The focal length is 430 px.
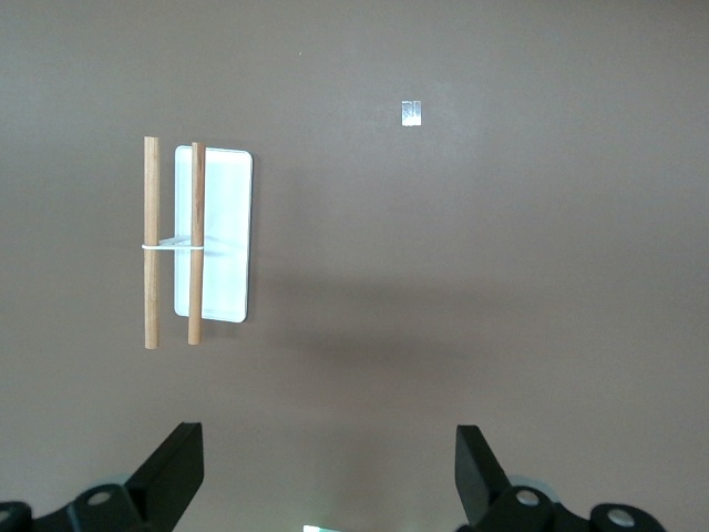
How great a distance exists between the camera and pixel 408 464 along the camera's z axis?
633 millimetres

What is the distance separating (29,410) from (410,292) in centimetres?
63.0

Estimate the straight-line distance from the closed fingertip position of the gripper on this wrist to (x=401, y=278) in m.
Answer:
0.426

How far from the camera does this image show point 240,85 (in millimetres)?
553

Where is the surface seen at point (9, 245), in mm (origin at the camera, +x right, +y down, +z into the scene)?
(-512, -37, 625)

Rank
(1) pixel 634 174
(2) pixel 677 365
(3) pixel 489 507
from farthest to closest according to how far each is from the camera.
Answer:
(2) pixel 677 365, (1) pixel 634 174, (3) pixel 489 507

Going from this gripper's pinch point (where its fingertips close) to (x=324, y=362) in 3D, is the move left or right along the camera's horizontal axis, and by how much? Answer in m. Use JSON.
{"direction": "left", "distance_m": 0.038}

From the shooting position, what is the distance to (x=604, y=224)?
0.544m

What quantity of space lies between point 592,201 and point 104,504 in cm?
58.3

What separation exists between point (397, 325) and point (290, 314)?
0.150 metres

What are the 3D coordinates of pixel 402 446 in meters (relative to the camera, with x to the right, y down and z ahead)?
(0.066, 0.257, 0.629)

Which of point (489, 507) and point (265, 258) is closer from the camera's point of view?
point (489, 507)

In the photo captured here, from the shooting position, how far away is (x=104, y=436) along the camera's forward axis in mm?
672

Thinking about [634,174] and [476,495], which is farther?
[634,174]

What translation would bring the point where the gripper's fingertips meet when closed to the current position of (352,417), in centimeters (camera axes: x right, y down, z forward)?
(0.3, 15.2, 46.3)

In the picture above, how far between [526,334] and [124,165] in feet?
1.955

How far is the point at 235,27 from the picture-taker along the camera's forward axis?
540 mm

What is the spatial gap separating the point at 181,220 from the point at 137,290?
0.421 ft

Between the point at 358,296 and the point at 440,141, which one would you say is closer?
the point at 440,141

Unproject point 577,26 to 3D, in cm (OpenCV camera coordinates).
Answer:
(26.1, -29.0, 50.4)

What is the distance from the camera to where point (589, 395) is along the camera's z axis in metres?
0.588

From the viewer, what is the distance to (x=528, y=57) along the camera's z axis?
0.515 metres

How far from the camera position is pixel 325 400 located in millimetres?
626

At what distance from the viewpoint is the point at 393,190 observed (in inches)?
22.06

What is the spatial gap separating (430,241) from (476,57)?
23.2cm

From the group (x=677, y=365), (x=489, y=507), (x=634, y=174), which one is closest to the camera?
(x=489, y=507)

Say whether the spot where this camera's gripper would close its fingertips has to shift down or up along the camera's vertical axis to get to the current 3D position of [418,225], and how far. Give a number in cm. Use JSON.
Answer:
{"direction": "up", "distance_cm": 12.2}
